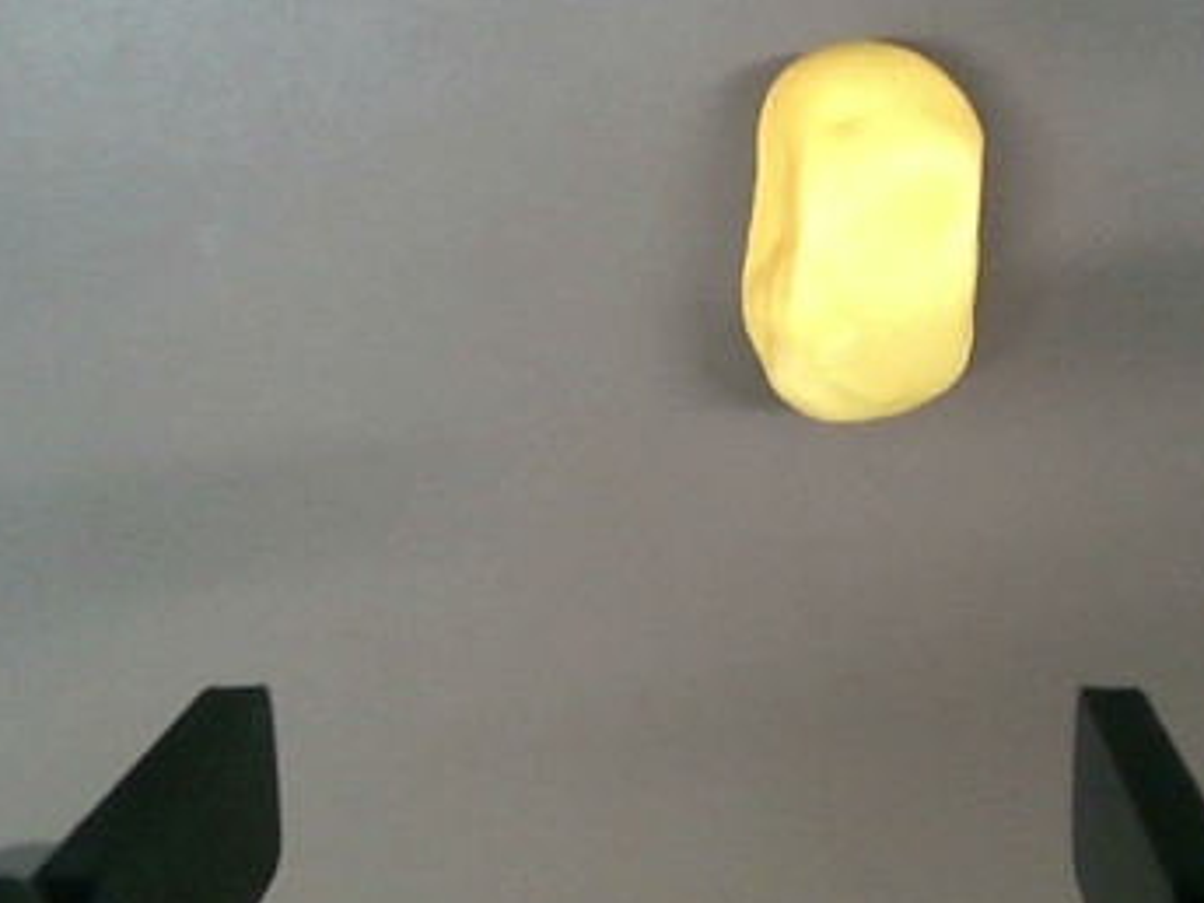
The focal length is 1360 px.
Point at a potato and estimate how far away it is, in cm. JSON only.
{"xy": [866, 232], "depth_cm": 30.4}
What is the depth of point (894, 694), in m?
0.383
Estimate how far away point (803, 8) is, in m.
0.346
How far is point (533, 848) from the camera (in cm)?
39.2
